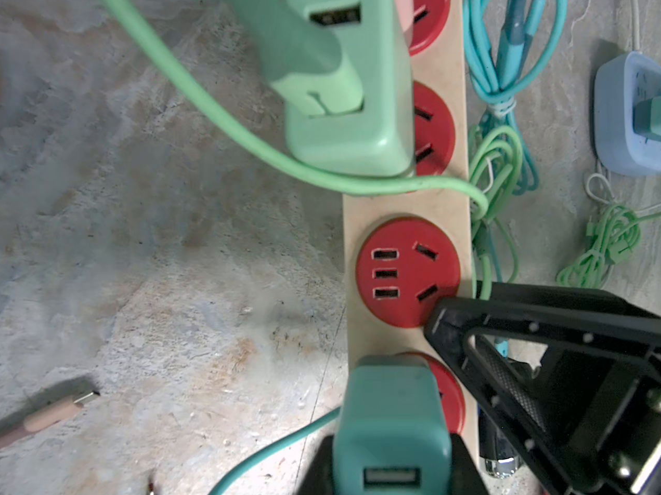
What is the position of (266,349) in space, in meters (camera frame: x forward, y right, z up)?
(0.196, -0.032, -0.051)

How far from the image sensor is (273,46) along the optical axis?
0.07m

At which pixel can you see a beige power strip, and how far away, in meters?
[406,204], 0.121 meters

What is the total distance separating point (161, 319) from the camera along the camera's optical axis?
0.18 meters

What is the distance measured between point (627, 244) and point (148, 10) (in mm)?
367

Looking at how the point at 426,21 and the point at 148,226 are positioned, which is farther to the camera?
the point at 148,226

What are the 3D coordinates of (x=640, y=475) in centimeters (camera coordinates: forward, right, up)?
(8.6, 8.9, -6.2)

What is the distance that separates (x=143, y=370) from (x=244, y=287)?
5.5 centimetres

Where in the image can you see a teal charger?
(392, 417)

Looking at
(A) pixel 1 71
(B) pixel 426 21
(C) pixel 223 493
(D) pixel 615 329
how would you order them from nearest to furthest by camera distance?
1. (D) pixel 615 329
2. (B) pixel 426 21
3. (A) pixel 1 71
4. (C) pixel 223 493

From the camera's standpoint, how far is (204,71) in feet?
0.61

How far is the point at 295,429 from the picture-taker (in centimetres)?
20.0

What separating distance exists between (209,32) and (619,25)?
387mm

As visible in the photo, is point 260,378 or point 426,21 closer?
point 426,21

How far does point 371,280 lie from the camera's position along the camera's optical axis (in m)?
0.12

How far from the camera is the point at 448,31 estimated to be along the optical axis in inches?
4.60

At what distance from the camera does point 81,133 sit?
17.1cm

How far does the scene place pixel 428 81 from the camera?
0.12 metres

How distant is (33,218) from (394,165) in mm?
154
